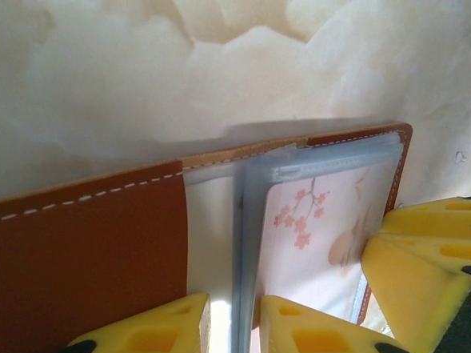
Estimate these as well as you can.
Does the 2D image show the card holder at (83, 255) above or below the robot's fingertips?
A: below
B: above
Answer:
B
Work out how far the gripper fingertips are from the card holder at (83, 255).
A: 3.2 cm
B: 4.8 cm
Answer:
B
